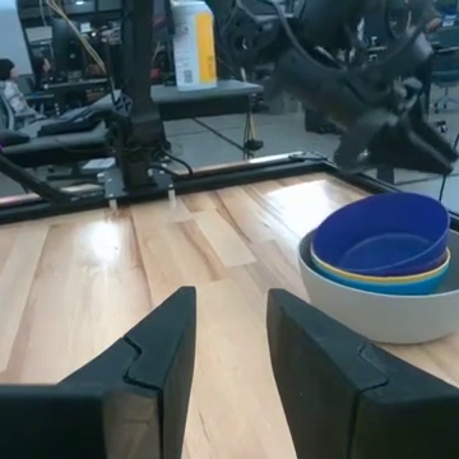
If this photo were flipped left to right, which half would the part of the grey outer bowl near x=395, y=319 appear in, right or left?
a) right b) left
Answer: b) left
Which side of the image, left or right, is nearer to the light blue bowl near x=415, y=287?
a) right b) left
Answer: a) right
